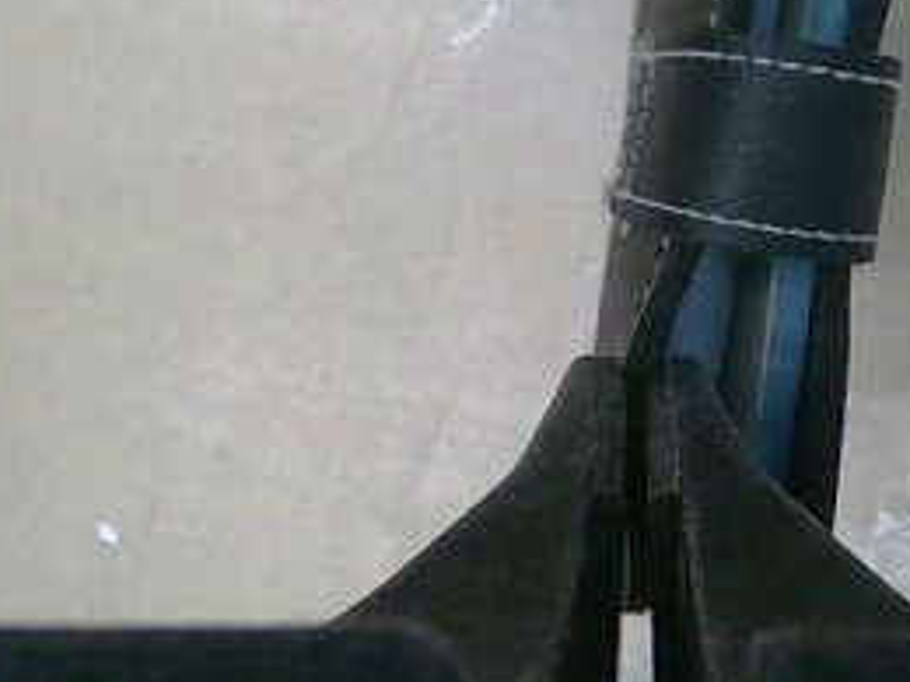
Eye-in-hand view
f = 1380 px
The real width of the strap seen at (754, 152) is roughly 1 in.
